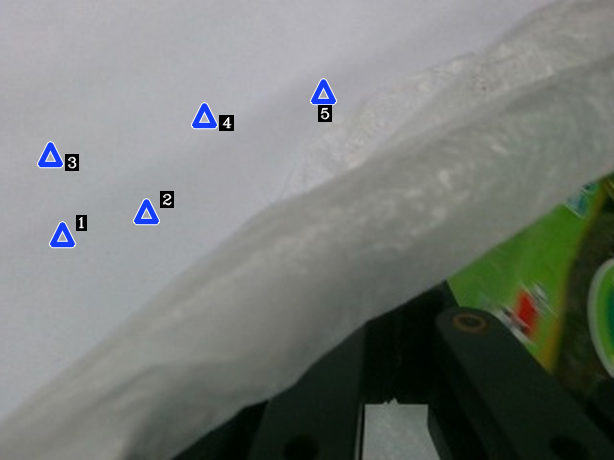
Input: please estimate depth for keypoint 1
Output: 12.6 cm
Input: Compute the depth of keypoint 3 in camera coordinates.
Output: 13.3 cm
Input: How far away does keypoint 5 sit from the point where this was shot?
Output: 16.1 cm
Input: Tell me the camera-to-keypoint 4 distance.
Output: 14.8 cm
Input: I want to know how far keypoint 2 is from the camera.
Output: 13.2 cm
